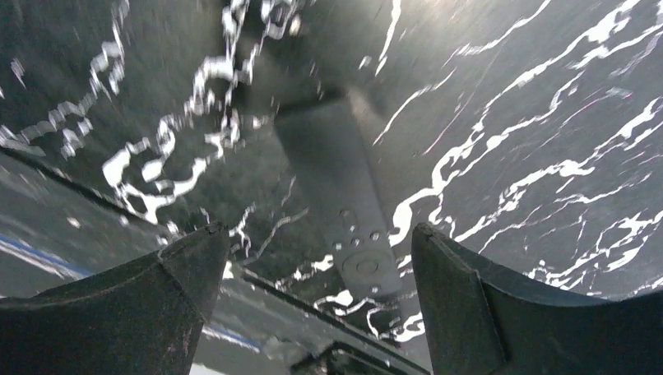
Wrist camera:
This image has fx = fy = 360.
what is distance of the black remote located at (x=331, y=180) to the camera
7.6 in.
Which is closer: the surface at (x=145, y=352), the surface at (x=126, y=172)?
The surface at (x=145, y=352).
Which lies at the greater depth: the surface at (x=348, y=76) or the surface at (x=264, y=284)?
The surface at (x=264, y=284).
What's the camera depth reading for the surface at (x=473, y=215)?
9.1 in.
which one is more distant the surface at (x=447, y=272) or the surface at (x=268, y=296)
The surface at (x=268, y=296).
Distance, the black remote located at (x=331, y=180) to the surface at (x=268, y=296)?
4.9 in.
